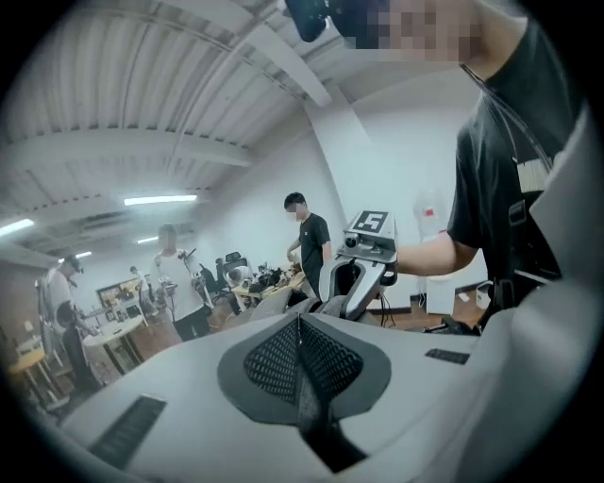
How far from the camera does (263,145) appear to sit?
88.08 inches

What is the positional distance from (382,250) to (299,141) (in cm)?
235.4

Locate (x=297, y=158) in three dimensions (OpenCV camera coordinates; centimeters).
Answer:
(-1.9, -124.6, 206.8)

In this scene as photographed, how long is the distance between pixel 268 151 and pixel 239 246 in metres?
2.11

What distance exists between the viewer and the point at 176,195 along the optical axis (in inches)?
73.62

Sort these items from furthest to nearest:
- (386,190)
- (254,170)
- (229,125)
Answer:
(254,170), (229,125), (386,190)

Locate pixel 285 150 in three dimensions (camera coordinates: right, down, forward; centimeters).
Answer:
(-22.2, -145.2, 213.2)

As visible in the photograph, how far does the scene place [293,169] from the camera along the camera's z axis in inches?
84.04

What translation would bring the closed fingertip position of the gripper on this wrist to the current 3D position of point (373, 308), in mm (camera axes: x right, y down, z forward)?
(960, 873, 1516)

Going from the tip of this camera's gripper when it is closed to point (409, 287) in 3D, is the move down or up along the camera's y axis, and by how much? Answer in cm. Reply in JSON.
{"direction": "down", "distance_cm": 55.4}

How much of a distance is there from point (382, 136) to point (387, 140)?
0.07 m

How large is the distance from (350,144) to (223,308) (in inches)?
153.32

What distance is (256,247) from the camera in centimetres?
286.5

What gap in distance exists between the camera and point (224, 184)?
300.2 centimetres

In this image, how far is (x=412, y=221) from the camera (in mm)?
1397

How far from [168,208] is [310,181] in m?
4.00

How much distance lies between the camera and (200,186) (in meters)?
2.91

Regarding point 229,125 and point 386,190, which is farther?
point 229,125

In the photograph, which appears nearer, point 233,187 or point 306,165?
point 306,165

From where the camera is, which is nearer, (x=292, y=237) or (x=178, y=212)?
(x=292, y=237)

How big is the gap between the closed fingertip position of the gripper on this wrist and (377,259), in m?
0.15

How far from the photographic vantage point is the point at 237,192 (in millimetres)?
2842

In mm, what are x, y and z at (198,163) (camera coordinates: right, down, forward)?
(-1854, -1383, 2142)

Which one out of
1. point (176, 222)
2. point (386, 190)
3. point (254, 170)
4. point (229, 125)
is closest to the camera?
point (386, 190)

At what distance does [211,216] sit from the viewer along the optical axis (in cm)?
349.9

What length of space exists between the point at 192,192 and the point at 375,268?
3907 millimetres

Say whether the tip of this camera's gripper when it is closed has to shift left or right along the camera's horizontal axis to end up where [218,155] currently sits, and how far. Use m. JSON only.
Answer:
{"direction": "left", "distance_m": 1.231}
